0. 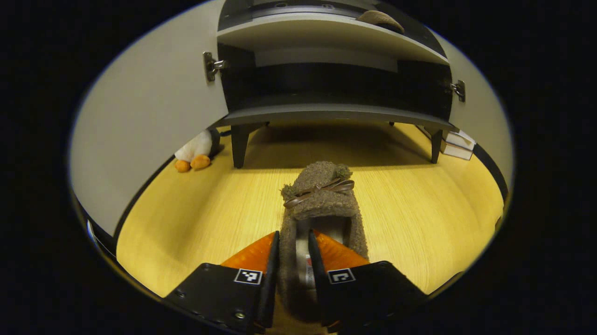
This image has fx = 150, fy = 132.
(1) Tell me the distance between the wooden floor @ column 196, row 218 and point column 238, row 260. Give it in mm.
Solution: 183 mm.
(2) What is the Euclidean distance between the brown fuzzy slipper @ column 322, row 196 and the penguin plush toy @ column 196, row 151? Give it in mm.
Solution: 327 mm.
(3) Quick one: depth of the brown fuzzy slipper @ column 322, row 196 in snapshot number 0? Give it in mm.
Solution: 132 mm.
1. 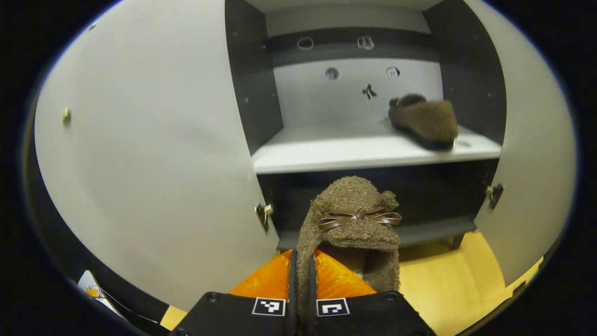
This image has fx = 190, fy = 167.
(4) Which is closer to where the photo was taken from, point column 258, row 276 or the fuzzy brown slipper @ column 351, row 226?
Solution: Point column 258, row 276.
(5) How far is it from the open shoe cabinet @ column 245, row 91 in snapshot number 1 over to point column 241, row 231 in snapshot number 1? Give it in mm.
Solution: 261 mm.
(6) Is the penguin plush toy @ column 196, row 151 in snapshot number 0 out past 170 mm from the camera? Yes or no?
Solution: Yes.
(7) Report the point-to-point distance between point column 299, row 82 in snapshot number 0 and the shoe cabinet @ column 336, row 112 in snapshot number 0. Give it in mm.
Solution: 271 mm.
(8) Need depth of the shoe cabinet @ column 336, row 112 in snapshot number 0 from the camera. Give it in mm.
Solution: 196 mm.
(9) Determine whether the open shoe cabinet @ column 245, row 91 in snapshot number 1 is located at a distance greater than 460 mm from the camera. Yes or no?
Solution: No.
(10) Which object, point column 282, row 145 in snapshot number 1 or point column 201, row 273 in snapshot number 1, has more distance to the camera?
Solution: Point column 282, row 145 in snapshot number 1.
